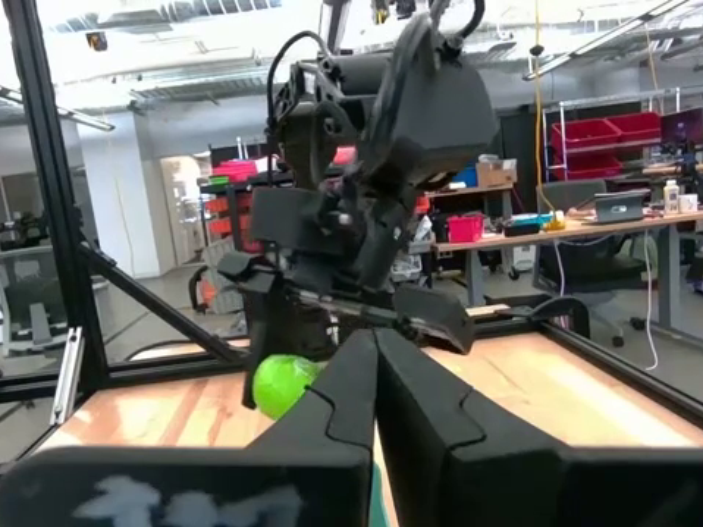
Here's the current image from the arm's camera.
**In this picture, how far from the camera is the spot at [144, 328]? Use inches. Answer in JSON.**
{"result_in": 142.4}

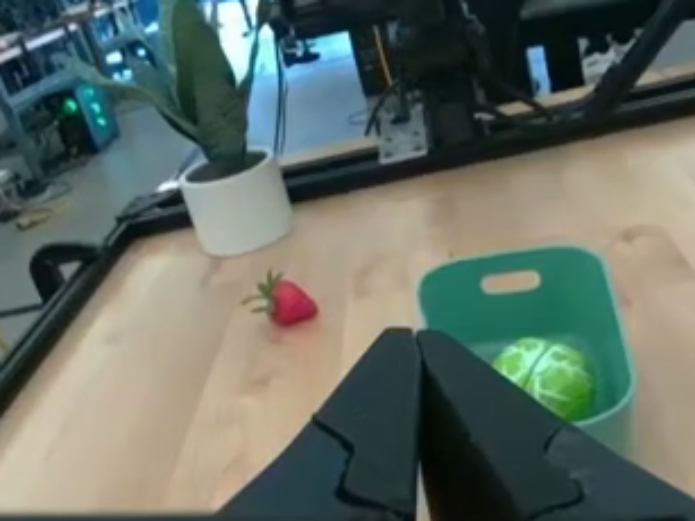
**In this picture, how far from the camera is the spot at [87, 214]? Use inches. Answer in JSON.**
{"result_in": 145.3}

